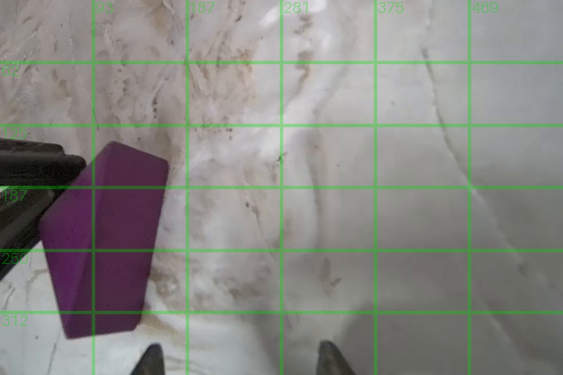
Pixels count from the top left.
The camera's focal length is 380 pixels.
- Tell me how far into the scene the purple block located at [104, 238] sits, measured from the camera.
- 4.9 in
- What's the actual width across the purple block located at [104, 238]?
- 1.6 in
